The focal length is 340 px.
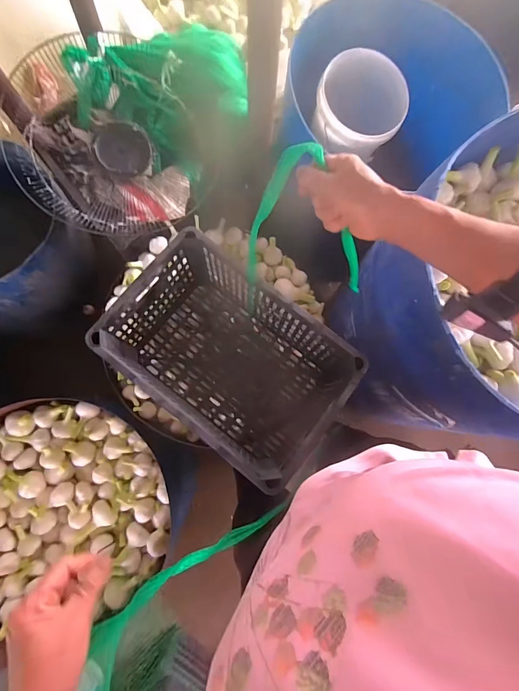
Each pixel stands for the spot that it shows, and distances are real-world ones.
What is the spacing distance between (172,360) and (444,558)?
0.728 metres

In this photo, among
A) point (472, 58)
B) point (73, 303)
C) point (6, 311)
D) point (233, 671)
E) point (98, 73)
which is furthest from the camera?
point (73, 303)

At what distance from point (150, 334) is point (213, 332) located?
151 millimetres

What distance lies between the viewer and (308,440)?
0.615 metres

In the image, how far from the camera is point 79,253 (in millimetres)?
1106

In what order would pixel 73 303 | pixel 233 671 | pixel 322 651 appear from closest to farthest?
pixel 322 651
pixel 233 671
pixel 73 303

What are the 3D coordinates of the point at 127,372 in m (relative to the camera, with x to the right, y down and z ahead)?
(-0.230, 0.048, 0.594)

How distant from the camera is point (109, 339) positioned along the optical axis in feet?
2.150

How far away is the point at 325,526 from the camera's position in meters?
0.235

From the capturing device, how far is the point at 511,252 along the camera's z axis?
0.303 metres

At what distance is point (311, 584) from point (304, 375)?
25.26 inches

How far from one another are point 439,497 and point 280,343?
0.682 m

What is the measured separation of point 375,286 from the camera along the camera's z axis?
686 mm

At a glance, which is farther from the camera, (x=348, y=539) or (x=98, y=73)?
(x=98, y=73)

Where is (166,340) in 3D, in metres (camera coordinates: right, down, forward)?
(-0.229, -0.013, 0.833)

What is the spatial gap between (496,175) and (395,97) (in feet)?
1.195

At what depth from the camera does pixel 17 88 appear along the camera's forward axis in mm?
801

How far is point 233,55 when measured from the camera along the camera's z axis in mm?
746

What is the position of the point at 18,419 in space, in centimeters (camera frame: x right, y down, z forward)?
(-61.5, 19.0, 86.9)

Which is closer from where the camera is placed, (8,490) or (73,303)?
(8,490)

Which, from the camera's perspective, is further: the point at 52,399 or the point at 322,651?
the point at 52,399

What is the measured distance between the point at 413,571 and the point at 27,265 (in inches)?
43.32

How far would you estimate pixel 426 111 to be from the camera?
908mm
